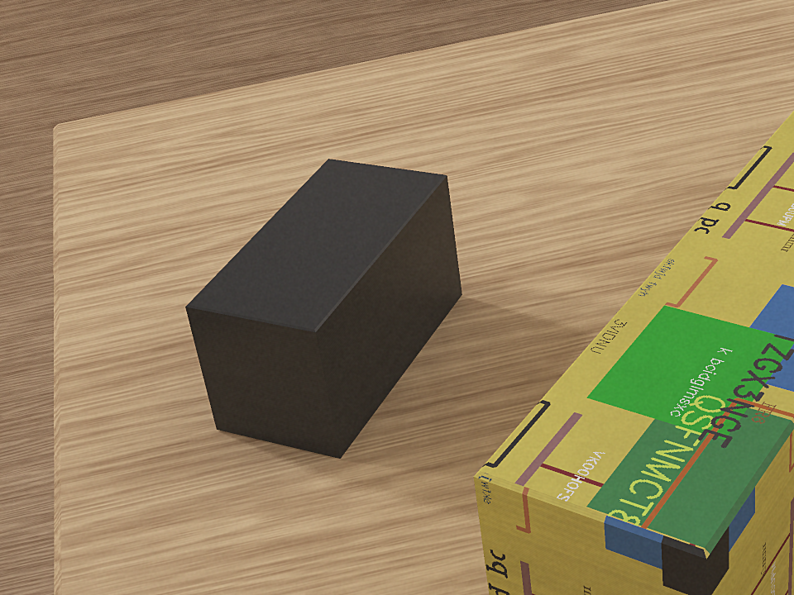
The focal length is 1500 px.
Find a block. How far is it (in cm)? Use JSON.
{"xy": [327, 306], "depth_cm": 29.5}
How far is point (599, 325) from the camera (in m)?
0.334
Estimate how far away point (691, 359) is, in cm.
24.2
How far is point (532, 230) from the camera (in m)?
0.369
